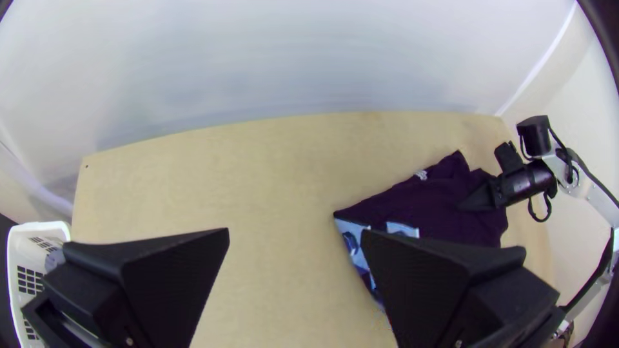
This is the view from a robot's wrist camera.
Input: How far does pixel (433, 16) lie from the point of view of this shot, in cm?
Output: 28.6 cm
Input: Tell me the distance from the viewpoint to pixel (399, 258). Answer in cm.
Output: 7.2 cm
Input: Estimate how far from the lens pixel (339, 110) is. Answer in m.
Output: 0.507 m
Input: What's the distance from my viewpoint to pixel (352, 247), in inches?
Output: 10.8 in
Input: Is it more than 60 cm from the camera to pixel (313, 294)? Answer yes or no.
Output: no
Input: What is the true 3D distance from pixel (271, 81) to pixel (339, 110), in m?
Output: 0.189 m
